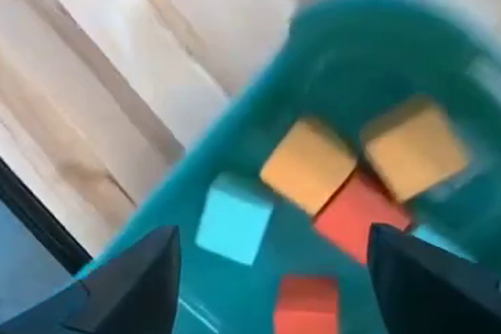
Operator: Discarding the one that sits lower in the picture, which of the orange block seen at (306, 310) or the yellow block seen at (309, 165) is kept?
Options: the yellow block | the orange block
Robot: the yellow block
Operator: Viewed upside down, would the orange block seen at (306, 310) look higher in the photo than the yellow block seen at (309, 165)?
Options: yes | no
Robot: yes
